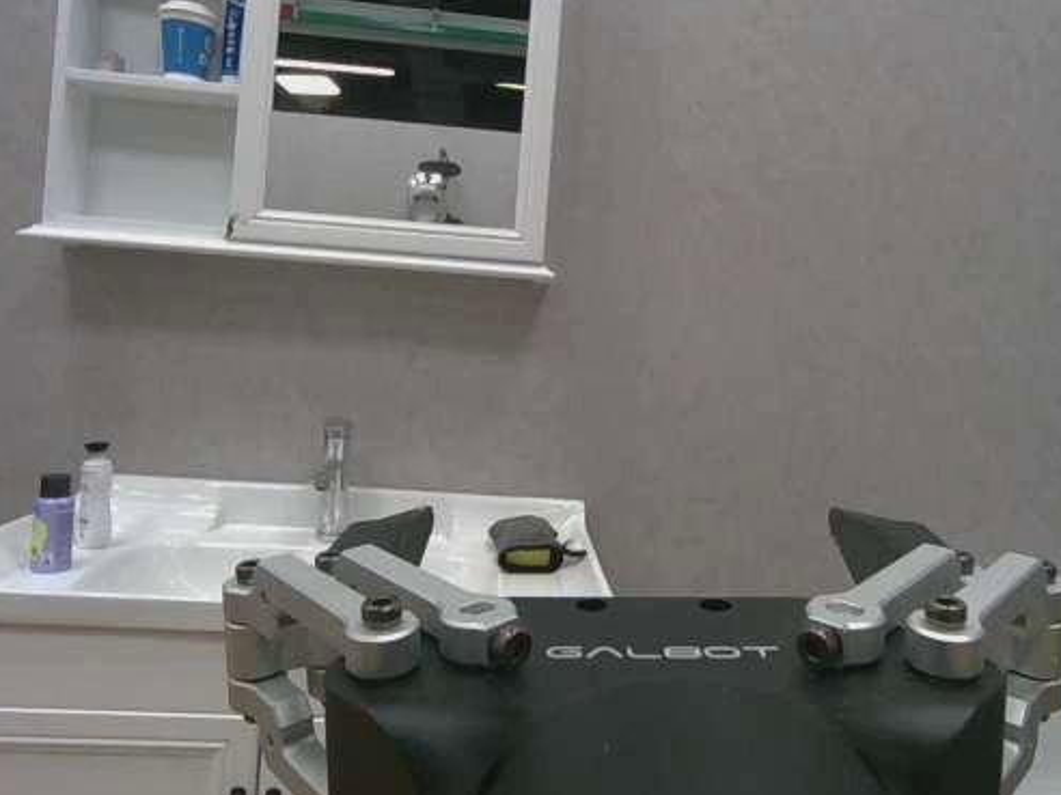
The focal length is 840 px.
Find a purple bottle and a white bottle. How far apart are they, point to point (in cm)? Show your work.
Purple bottle: pixel (52, 526), depth ≈ 102.9 cm
White bottle: pixel (95, 494), depth ≈ 114.7 cm
Difference across the image ≈ 2.3 cm
Depth difference = 114.7 − 102.9 = 11.8 cm
Total distance = √(difference across the image² + depth difference²) = √(2.3² + 11.8²) = 12.0 cm
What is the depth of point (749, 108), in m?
1.42
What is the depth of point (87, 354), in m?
1.32
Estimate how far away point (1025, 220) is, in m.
1.48
